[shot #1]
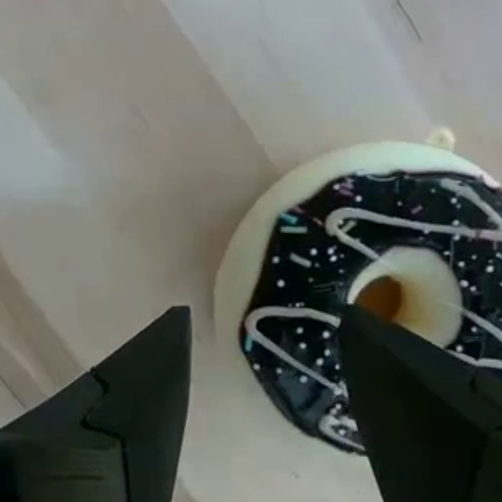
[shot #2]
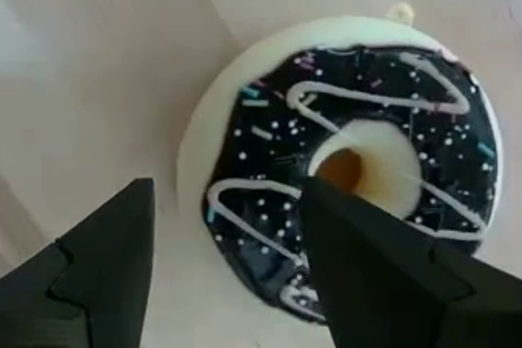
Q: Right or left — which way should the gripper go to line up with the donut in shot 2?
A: Right.
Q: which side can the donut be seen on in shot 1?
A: Right.
